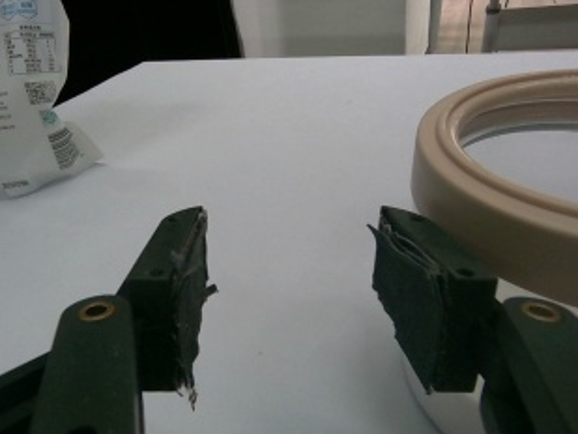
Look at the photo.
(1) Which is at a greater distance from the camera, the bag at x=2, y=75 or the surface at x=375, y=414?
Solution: The bag at x=2, y=75.
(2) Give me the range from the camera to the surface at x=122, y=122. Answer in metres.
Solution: Approximately 0.388 m.
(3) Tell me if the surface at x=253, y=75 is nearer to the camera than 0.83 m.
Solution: Yes.
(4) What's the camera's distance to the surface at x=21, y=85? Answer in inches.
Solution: Approximately 10.2 in.
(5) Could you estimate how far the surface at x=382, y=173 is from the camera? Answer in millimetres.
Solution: Approximately 264 mm.
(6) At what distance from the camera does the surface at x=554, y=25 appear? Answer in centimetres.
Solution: Approximately 142.9 cm.
